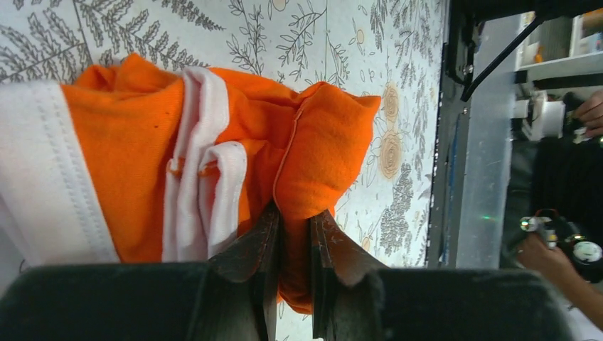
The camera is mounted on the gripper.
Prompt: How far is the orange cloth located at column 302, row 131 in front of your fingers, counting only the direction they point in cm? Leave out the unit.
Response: 0.7

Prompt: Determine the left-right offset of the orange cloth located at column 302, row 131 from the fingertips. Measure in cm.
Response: 0.2 to the right

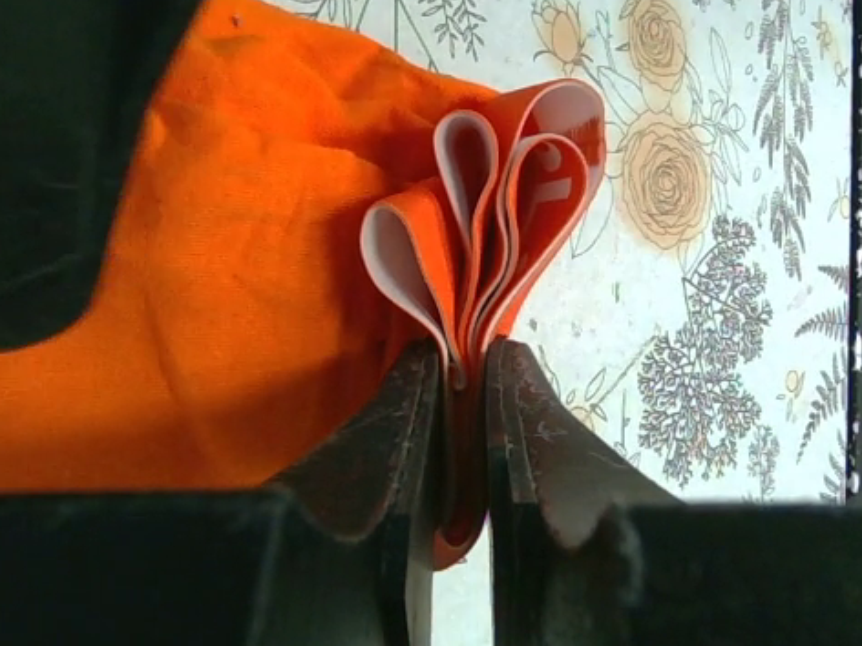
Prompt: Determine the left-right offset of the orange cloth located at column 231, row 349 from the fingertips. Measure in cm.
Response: 3.8 to the left

